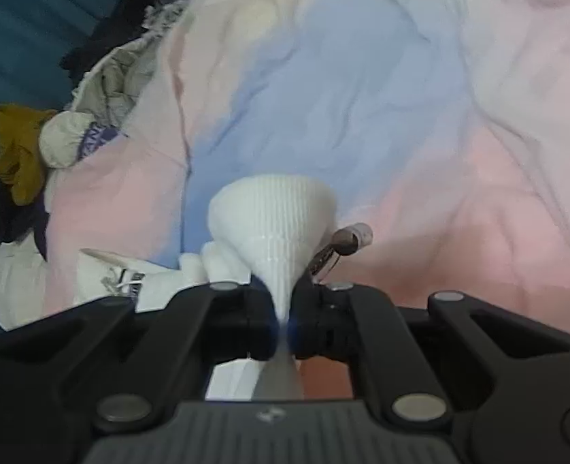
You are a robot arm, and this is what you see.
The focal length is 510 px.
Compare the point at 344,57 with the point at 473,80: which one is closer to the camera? the point at 473,80
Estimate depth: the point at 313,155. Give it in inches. about 14.1 inches
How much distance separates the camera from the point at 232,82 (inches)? about 18.6 inches
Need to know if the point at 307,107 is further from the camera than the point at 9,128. no
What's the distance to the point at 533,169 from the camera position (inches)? about 8.7 inches
